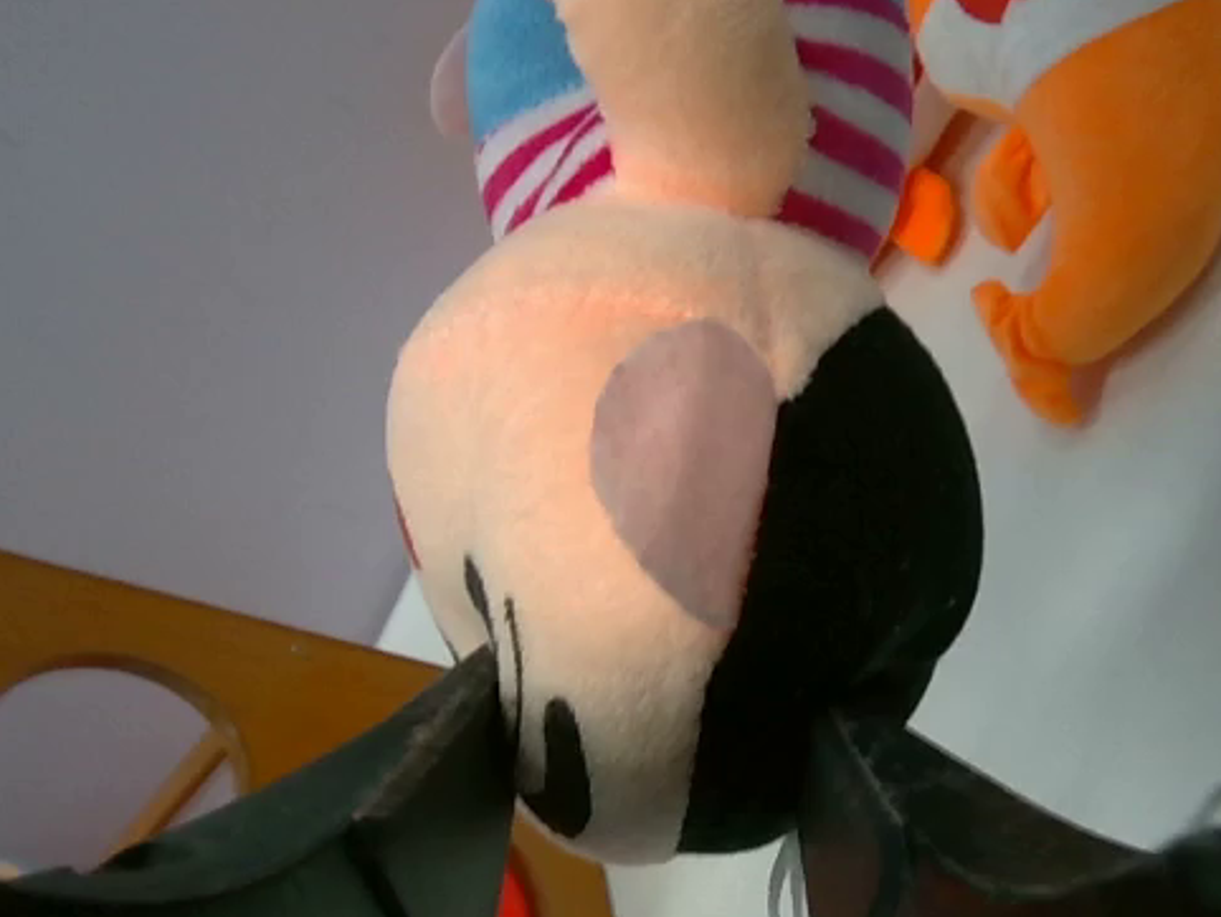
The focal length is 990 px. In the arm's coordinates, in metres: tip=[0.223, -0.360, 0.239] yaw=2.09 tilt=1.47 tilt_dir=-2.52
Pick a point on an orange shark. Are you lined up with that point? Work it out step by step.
Orange shark: at (1128, 51)
Going straight down, the gripper lands at: (654, 661)
Offset right in the image ≈ 0.066 m
Offset up in the image ≈ 0.232 m
Image right, in the arm's axes = (cos(yaw), sin(yaw)) = (cos(2.09), sin(2.09)) = (-0.496, 0.868)
Image up, in the arm's axes = (-sin(yaw), cos(yaw)) = (-0.868, -0.496)
Move = offset right × image right + offset up × image up = 0.066 × (-0.496, 0.868) + 0.232 × (-0.868, -0.496) = (-0.234, -0.058) m
New position = tip + move = (0.223, -0.360) + (-0.234, -0.058) = (-0.011, -0.418) m
Distance to move = √((-0.234)² + (-0.058)²) = 0.241 m
Lined up (within 0.02 m)? 0.241 ≥ 0.02, so no
